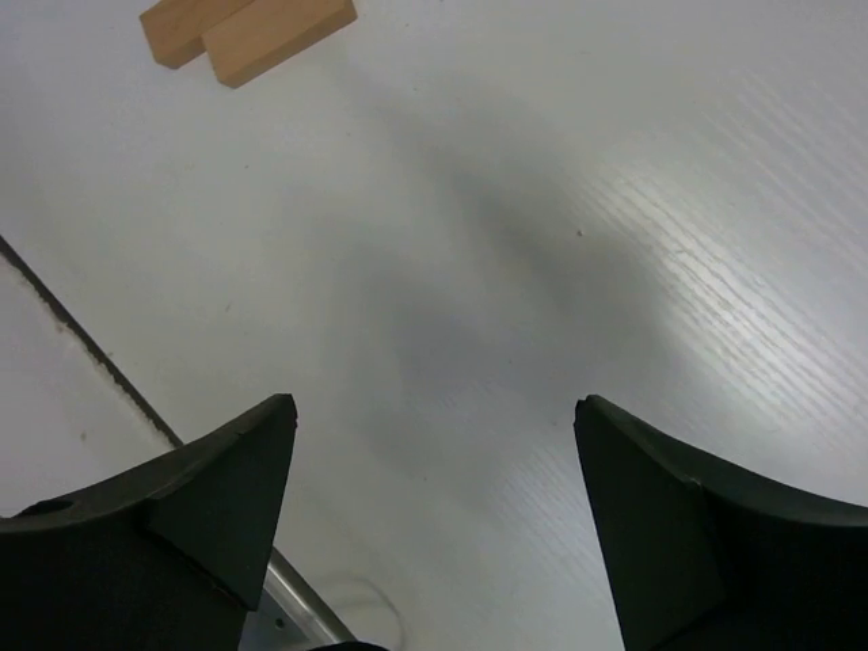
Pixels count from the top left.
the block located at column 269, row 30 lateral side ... left
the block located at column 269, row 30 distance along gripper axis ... 18.6 centimetres
